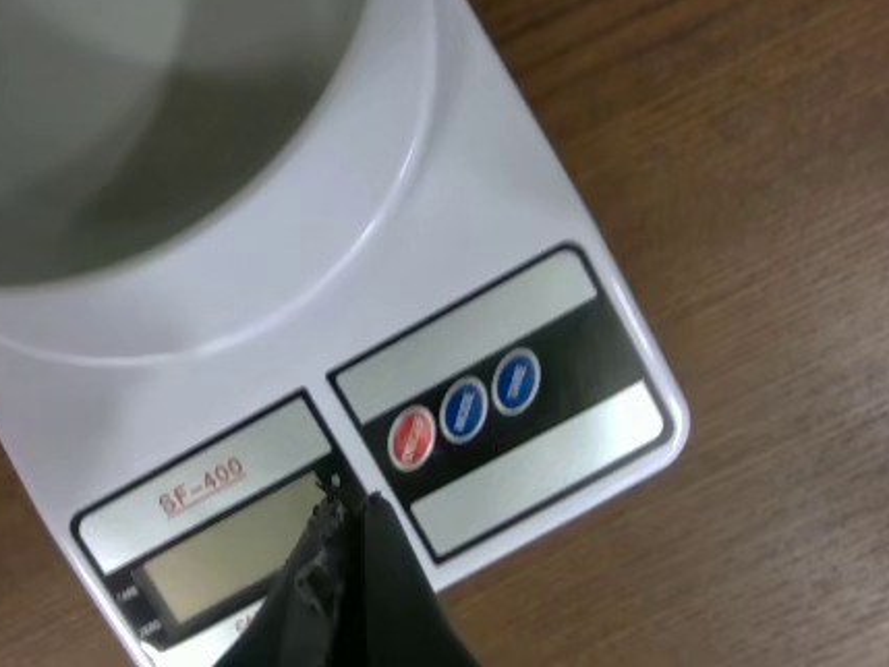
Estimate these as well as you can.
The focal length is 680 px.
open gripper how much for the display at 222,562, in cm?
Around 1.8 cm

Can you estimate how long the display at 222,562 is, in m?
Around 0.043 m

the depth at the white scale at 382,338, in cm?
Around 16.1 cm

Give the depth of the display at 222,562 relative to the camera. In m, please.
Around 0.166 m

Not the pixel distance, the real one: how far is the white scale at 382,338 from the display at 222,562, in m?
Around 0.068 m

